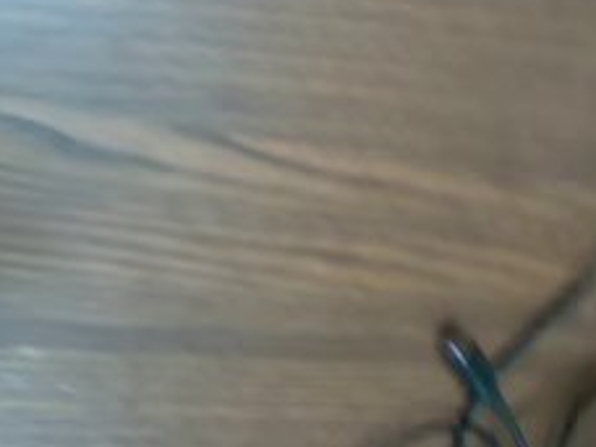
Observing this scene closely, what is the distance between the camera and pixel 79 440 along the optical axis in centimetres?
30.0

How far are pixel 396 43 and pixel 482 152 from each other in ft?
0.207

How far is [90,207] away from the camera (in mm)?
284

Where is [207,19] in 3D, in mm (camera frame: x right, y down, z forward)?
(-31, -67, 290)

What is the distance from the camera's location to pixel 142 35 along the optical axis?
0.918 ft

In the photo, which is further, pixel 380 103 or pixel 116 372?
pixel 380 103

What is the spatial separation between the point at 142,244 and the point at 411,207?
113 millimetres

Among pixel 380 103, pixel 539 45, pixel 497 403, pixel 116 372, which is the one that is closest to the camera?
pixel 116 372

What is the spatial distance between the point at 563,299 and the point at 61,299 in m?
0.233

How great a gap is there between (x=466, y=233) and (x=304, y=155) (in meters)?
0.087

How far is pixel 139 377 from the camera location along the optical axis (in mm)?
306

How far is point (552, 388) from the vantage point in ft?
1.347

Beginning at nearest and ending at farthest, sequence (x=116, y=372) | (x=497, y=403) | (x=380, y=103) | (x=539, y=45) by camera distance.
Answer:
(x=116, y=372), (x=380, y=103), (x=539, y=45), (x=497, y=403)

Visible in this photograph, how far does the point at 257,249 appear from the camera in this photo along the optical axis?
12.50 inches

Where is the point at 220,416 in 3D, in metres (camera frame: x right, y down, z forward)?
(-0.030, 0.076, 0.326)

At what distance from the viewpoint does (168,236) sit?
0.982ft

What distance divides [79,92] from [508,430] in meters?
0.255

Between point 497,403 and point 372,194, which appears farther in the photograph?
point 497,403

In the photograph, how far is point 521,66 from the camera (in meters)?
0.357

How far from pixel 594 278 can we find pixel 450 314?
0.083 metres

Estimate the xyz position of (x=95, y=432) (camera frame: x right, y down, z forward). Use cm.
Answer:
(-7.5, 7.7, 30.2)

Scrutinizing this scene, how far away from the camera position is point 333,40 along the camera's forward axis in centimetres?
31.3

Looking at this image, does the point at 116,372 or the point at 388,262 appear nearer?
the point at 116,372
